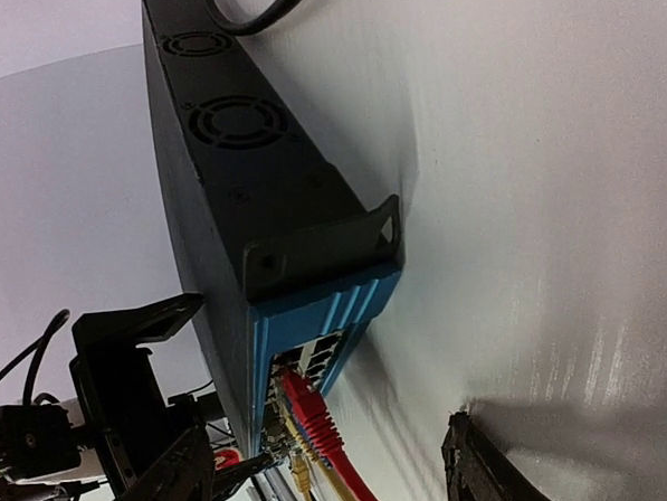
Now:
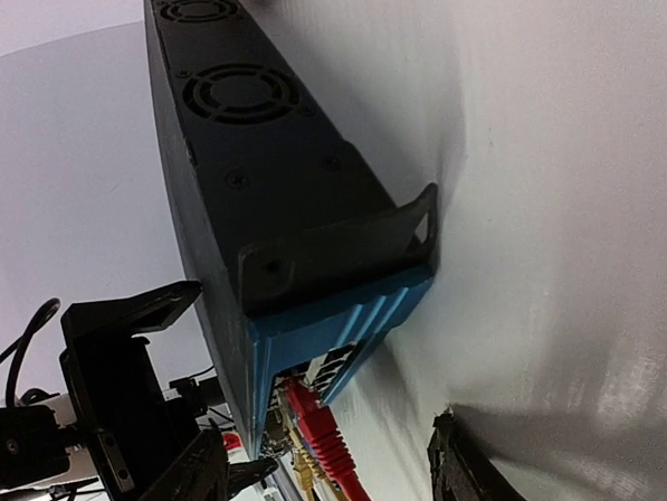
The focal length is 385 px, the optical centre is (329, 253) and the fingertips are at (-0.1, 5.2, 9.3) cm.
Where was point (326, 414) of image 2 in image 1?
[317, 398]
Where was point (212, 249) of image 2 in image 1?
[218, 253]
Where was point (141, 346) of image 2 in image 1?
[144, 356]
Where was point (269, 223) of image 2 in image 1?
[265, 230]
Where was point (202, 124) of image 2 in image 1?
[206, 150]
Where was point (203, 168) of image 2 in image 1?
[210, 186]
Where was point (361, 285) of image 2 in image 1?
[340, 277]
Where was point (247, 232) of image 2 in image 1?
[248, 236]
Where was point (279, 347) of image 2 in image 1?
[275, 329]
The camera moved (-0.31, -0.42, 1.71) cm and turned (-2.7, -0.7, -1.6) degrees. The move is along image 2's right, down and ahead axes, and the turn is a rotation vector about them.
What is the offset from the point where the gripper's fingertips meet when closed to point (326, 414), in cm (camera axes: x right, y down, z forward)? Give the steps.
Same point in image 1: (317, 398)
Lens distortion: small
Corrected for the turn = (317, 398) rotated by (2.7, 0.7, 1.6) degrees = (318, 377)
Disparity in y = 377 - 414 = -37 px
Pixels from centre = 377 - 253 = 124 px
Depth = (focal length × move down - pixels from centre × move ahead) / disparity = (385 × (-0.42) - 124 × 1.71) / (-37) = (-161.7 - 212.04) / (-37) = -373.74 / (-37) = 10.1 cm
Right of the camera ≈ -0.1 cm
Down from the camera ≈ 4.5 cm
Offset = (right, down, depth) - fingertips = (-0.1, 4.5, 10.1) - (-0.1, 5.2, 9.3) = (0.0, -0.7, 0.8) cm
Would the fingertips close on that exact spot? maybe
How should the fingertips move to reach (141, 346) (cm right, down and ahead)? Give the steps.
Same point in image 1: (144, 356)
Lens distortion: too large to triangulate
Depth ≈ 22.2 cm
Right of the camera ≈ -12.1 cm
Down from the camera ≈ 5.9 cm
Offset = (right, down, depth) - fingertips = (-12.1, 5.9, 22.2) - (-0.1, 5.2, 9.3) = (-12.0, 0.7, 12.9) cm
Would the fingertips close on that exact spot? no
